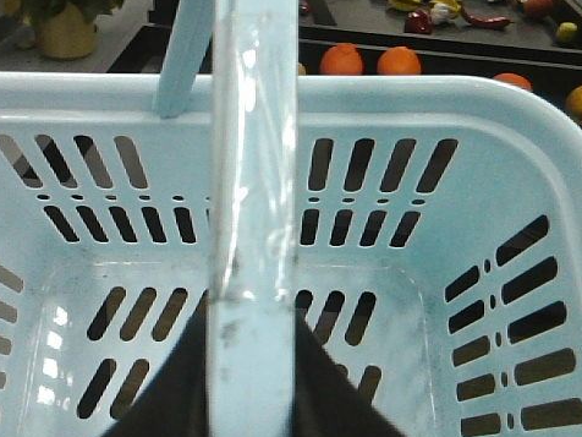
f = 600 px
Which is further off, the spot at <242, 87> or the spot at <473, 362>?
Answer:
It's the spot at <473, 362>.
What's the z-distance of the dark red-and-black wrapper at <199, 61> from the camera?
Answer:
I can't spot any dark red-and-black wrapper.
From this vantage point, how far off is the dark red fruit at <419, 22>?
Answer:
The camera is 162.4 centimeters from the dark red fruit at <419, 22>.
